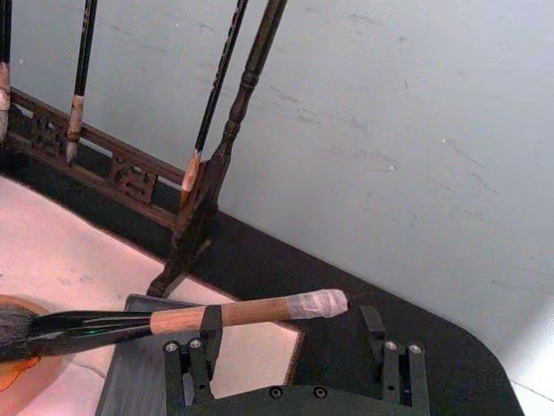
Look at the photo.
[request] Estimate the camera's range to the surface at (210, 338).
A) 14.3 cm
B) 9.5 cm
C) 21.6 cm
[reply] A
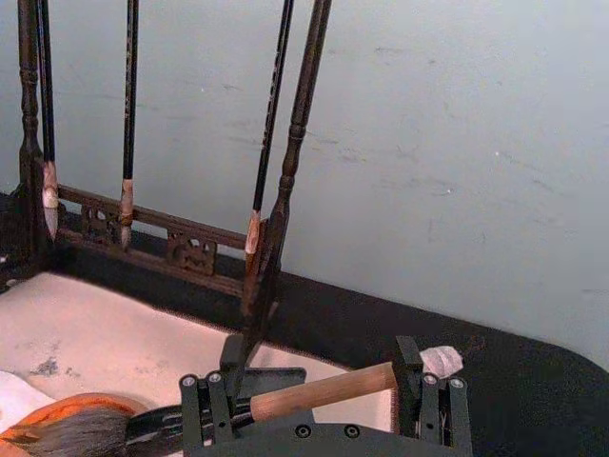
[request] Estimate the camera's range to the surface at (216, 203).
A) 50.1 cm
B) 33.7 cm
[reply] A
